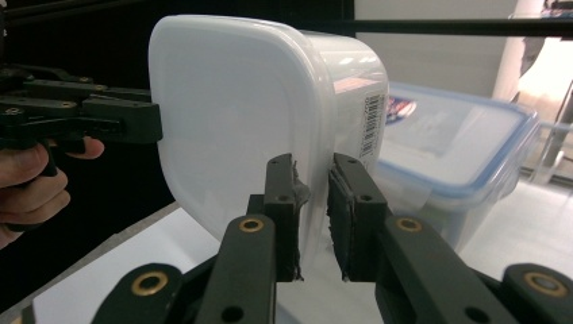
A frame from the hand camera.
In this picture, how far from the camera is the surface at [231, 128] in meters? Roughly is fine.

I'd estimate 0.15 m.

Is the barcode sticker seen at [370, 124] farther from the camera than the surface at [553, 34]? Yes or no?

no

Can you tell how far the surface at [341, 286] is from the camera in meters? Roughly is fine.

The camera is 0.39 m from the surface at [341, 286].

